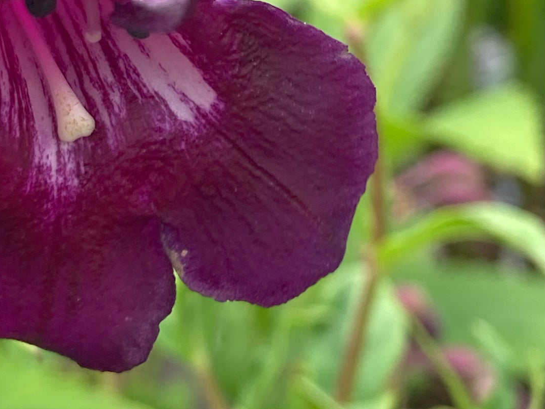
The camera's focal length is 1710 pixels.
The camera is separated from the magenta petal lobe at pixel [52, 284] by 3.8 inches.
The distance from the camera to the veined petal at pixel [270, 156] comes out to 3.8 inches.
Pixel [211, 249] lies at roughly 3.9 inches from the camera.
In this image, the depth of pixel [242, 126] is roughly 3.9 inches.
